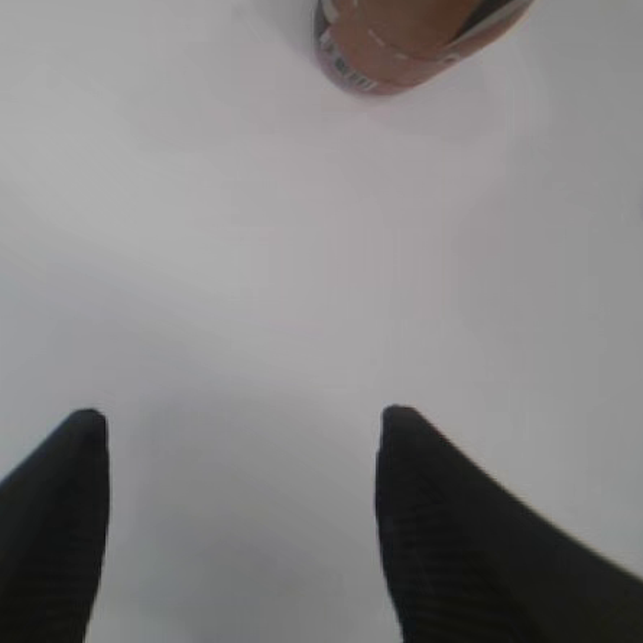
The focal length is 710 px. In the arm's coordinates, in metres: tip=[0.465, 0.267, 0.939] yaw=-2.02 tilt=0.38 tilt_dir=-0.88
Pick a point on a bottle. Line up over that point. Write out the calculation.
Bottle: at (399, 13)
Where the gripper would land: (169, 341)
Offset right in the picture ≈ 0.065 m
Offset up in the picture ≈ 0.110 m
Picture right, in the arm's axes = (cos(yaw), sin(yaw)) = (cos(-2.02), sin(-2.02)) = (-0.434, -0.901)
Picture up, in the arm's axes = (-sin(yaw), cos(yaw)) = (0.901, -0.434)
Move = offset right * picture right + offset up * picture up = 0.065 * (-0.434, -0.901) + 0.110 * (0.901, -0.434) = (0.071, -0.106) m
Target = tip + move = (0.465, 0.267) + (0.071, -0.106) = (0.536, 0.161) m
Distance to move = sqrt(0.071^2 + (-0.106)^2) = 0.128 m
Lined up already (within 0.02 m)? 0.128 >= 0.02, so no
